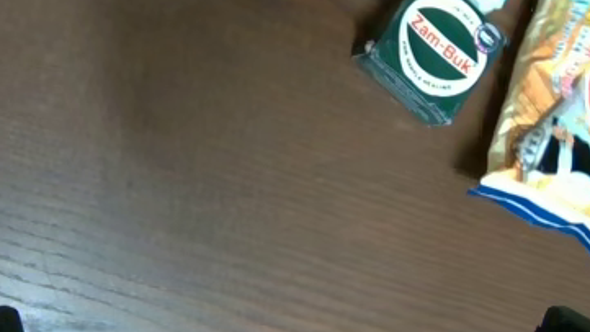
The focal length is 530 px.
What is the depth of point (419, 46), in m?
0.283
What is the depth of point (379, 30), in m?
0.283
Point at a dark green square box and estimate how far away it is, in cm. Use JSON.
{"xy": [429, 56], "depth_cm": 28.4}
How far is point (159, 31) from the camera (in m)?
0.269
